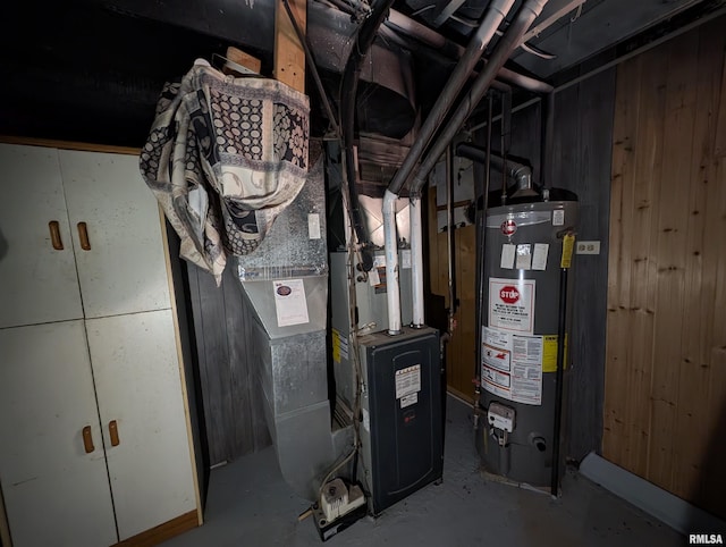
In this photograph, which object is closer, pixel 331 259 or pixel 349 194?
pixel 349 194

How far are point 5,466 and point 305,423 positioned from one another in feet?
4.07

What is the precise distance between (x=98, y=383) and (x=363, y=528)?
1531mm

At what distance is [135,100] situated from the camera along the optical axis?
56.1 inches

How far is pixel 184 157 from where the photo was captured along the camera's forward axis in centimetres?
96

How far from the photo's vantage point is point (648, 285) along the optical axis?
147 centimetres

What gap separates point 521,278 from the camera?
5.05ft

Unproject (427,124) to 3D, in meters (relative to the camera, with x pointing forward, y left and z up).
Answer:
(1.27, -0.30, 0.69)

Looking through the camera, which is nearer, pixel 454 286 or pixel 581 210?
pixel 581 210

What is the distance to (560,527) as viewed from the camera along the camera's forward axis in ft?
4.71

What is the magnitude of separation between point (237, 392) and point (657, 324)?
2647 mm

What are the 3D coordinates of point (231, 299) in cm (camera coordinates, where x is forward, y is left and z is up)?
(201, 96, -19)

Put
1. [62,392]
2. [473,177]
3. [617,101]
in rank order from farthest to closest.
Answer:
[473,177] → [617,101] → [62,392]

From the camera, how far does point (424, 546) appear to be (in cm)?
137

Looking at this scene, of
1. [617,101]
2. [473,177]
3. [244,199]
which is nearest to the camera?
[244,199]

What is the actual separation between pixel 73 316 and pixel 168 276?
398mm

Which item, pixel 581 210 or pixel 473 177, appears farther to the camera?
pixel 473 177

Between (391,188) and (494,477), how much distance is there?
1893 mm

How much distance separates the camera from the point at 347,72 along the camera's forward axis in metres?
1.08

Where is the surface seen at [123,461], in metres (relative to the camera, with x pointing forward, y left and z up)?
(1.36, 1.19, -0.93)

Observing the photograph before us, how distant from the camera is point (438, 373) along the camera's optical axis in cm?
168

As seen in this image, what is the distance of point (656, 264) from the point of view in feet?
4.72

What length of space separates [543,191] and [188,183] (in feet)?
5.82
